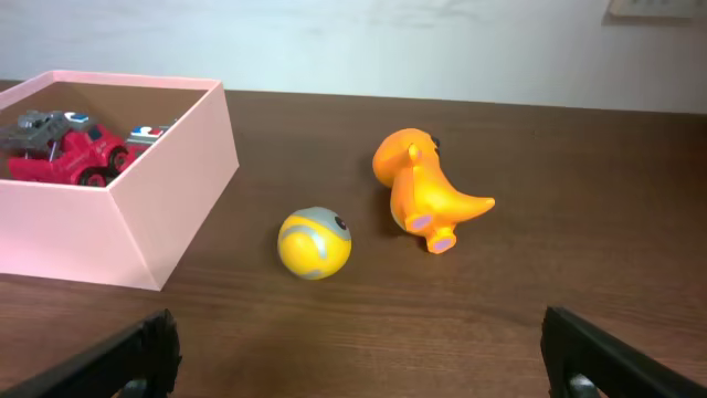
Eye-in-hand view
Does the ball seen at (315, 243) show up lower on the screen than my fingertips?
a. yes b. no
b

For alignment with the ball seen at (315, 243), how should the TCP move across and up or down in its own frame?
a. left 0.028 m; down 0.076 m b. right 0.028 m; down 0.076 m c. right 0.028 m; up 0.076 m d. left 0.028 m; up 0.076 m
a

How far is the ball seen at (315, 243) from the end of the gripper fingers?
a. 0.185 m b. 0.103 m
a

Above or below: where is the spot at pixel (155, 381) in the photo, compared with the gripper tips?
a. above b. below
b

